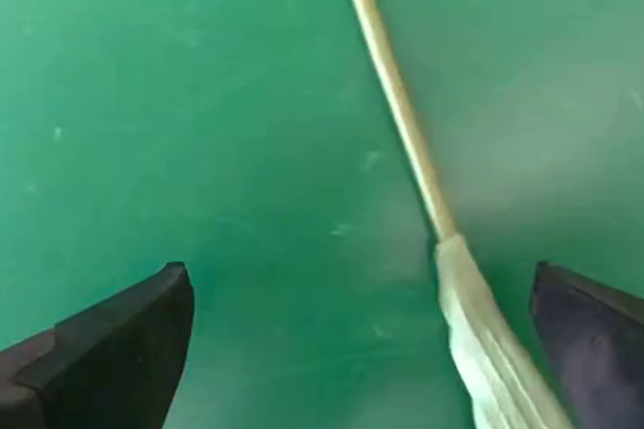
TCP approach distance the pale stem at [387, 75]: 2.1 centimetres
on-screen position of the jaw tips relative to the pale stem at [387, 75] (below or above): below
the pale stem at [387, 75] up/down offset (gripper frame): 4.2 centimetres up
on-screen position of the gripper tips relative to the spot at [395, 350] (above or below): above
